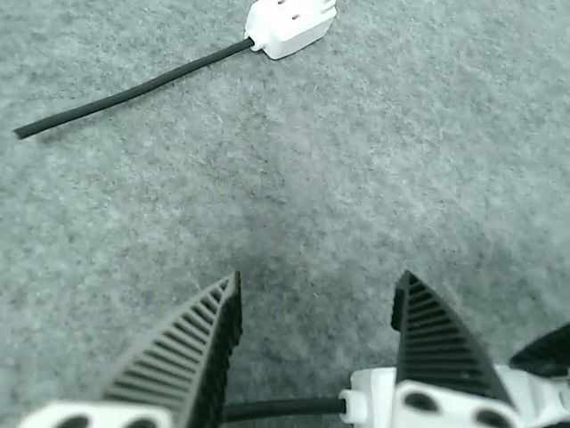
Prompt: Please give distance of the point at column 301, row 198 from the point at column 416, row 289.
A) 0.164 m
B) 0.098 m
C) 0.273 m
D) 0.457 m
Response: B

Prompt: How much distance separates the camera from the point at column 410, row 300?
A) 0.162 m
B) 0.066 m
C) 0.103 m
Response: C

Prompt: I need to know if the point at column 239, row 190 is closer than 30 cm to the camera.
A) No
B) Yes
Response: B

